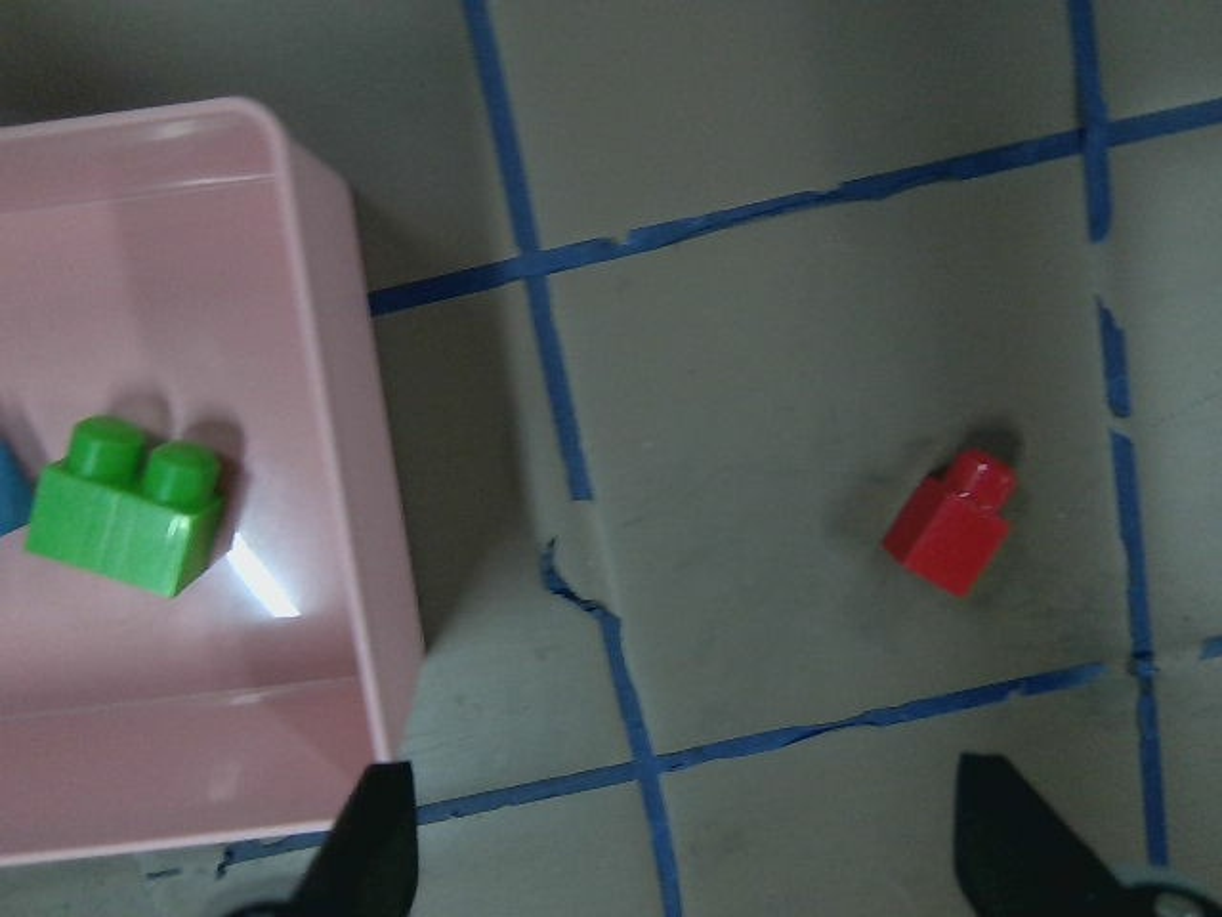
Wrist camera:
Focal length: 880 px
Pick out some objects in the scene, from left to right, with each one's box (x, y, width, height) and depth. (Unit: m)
1. pink plastic bin: [0, 99, 422, 765], 0.367 m
2. blue toy block: [0, 439, 32, 96], 0.370 m
3. green toy block: [27, 416, 196, 180], 0.357 m
4. red toy block: [882, 451, 136, 147], 0.368 m

